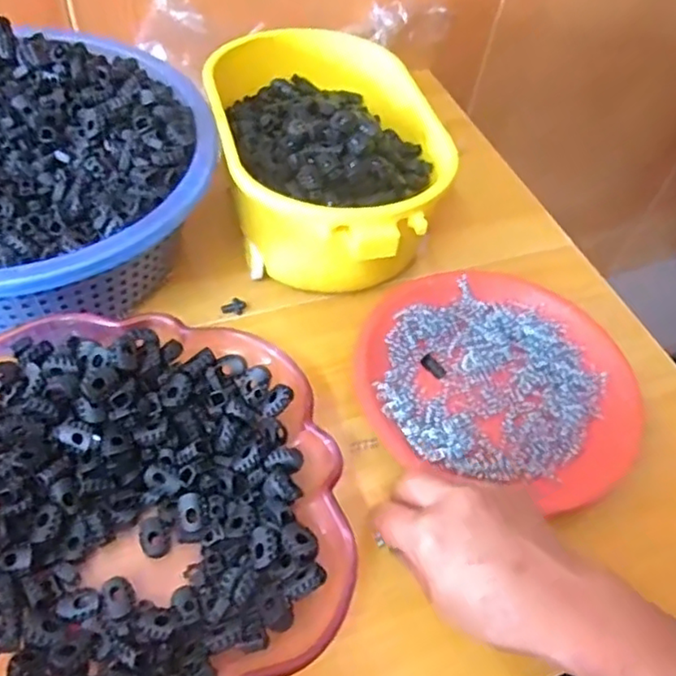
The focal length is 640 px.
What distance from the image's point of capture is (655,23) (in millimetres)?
1225

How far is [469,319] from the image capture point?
0.486 meters

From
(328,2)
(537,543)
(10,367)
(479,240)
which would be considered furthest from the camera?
(328,2)

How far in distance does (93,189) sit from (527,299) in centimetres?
32.6

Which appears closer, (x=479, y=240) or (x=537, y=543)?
(x=537, y=543)

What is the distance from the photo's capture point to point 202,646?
1.027ft

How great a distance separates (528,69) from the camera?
140.4cm

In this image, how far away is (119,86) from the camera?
1.542ft

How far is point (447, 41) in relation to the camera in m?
0.706

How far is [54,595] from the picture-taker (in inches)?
13.11

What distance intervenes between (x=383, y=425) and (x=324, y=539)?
9.7cm

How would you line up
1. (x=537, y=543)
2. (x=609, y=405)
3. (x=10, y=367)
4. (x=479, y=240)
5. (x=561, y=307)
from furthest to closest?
(x=479, y=240)
(x=561, y=307)
(x=609, y=405)
(x=10, y=367)
(x=537, y=543)

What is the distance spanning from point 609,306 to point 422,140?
210 millimetres

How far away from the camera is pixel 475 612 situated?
0.990 ft

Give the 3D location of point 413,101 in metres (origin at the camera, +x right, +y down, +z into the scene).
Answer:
(0.060, -0.187, 0.509)

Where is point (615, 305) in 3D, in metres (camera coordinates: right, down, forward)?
(0.232, -0.027, 0.539)

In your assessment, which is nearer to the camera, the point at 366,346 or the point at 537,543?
the point at 537,543

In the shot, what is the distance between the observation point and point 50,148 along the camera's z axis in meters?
0.438

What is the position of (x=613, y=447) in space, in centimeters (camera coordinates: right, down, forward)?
(17.9, 7.1, 41.8)

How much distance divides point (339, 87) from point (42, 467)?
16.22 inches

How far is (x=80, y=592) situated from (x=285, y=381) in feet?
0.531

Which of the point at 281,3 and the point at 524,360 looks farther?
the point at 281,3

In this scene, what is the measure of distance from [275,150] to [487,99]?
45.13 inches
